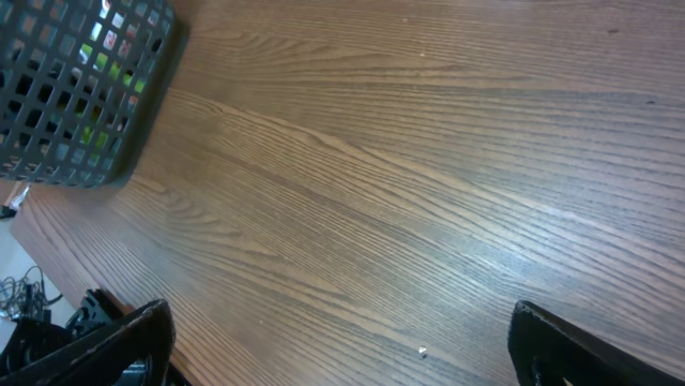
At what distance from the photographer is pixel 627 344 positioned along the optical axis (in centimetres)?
26.9

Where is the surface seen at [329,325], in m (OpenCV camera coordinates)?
(-0.011, 0.149, 0.385)

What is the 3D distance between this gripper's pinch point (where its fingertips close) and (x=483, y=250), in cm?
27.5

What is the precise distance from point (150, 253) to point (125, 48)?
32.5cm

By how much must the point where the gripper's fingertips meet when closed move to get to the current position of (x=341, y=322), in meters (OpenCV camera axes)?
(0.003, 0.108, 0.284)

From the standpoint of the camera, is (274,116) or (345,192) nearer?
(345,192)

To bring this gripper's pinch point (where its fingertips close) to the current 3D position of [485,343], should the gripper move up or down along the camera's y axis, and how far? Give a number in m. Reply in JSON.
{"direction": "down", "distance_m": 0.103}

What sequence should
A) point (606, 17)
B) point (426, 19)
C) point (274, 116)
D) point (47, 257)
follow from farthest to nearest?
point (47, 257) → point (274, 116) → point (426, 19) → point (606, 17)

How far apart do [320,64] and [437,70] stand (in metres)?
0.165

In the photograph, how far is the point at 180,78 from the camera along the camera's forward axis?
0.621 metres

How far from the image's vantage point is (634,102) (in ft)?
0.997

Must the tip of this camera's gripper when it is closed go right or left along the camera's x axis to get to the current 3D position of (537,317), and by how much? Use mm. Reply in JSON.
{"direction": "right", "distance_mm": 47}

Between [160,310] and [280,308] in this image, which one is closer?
[160,310]

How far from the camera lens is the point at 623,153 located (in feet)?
0.980

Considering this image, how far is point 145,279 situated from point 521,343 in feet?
1.908

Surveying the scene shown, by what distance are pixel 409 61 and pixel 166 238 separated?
439 mm

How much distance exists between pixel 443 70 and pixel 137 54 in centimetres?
48.3

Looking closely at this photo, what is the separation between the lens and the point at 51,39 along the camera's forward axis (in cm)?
45.9

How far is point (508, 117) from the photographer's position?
0.349m

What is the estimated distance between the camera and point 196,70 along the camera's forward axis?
1.985 ft

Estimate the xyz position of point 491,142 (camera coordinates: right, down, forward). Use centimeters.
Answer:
(15.5, -5.0, 35.1)

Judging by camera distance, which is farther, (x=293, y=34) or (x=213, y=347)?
(x=293, y=34)

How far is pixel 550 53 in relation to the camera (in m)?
0.345

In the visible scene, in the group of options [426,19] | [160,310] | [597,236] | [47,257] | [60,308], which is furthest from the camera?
[47,257]

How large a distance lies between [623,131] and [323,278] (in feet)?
1.063

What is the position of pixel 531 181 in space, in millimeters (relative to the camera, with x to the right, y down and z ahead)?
(182, -9, 326)

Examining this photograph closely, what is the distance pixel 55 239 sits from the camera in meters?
0.692
